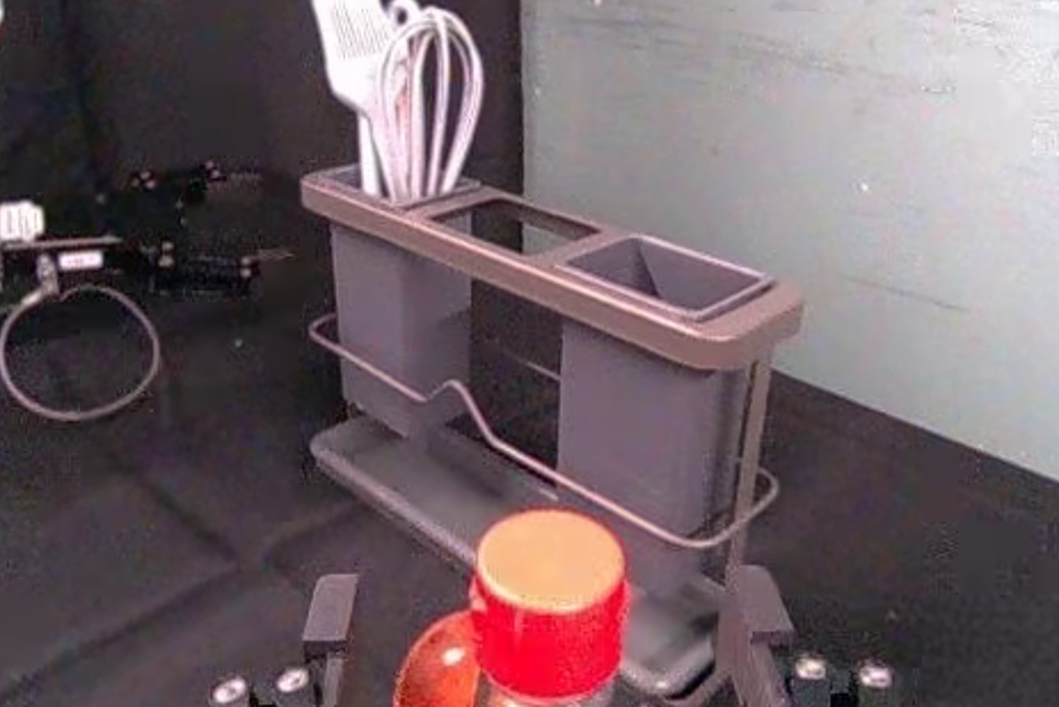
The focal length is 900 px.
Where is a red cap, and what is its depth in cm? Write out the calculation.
Position in the image: (552, 591)
Edge pixels: (548, 511), (548, 696)
Size in pixels = 696 - 511 = 185 px
Actual size: about 3.3 cm
Distance = focal length * actual size / size in pixels = 900 * 3.3 / 185 = 16.1 cm
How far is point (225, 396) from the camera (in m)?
0.55
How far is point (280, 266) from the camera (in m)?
0.73
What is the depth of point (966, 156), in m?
0.74
